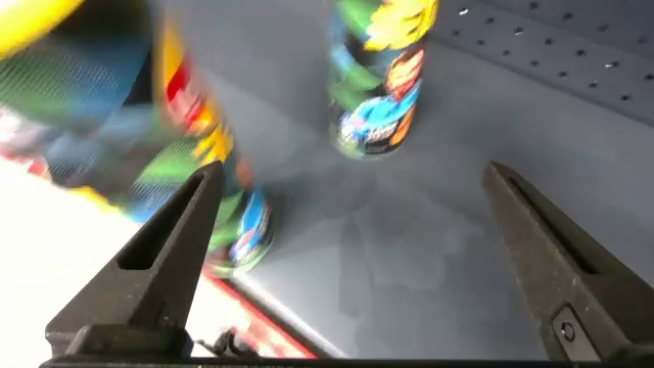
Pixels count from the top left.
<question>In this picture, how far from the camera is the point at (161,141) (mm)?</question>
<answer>113 millimetres.</answer>
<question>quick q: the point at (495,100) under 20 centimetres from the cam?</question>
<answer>No.</answer>
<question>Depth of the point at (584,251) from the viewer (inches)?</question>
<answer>3 inches.</answer>
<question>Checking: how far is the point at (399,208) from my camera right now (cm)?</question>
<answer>25 centimetres.</answer>
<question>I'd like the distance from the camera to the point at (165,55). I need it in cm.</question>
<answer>10 centimetres.</answer>
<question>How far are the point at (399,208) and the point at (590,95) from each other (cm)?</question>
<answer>19 centimetres.</answer>
